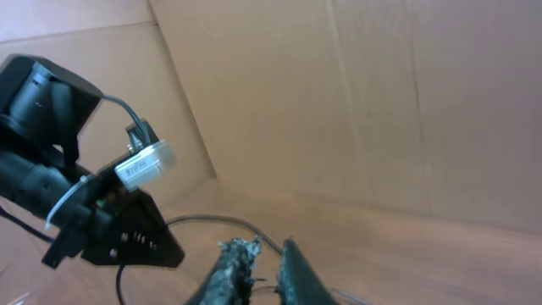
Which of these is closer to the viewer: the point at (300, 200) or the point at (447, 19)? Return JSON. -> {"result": "point at (447, 19)"}
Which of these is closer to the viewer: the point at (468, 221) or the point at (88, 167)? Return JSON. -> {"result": "point at (468, 221)"}
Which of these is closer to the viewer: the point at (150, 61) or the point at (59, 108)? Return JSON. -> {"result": "point at (59, 108)"}
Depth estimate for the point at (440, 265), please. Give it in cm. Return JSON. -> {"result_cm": 46.4}
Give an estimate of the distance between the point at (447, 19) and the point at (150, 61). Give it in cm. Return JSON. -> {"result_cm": 96.2}
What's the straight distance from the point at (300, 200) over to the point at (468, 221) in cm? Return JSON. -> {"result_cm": 40.5}
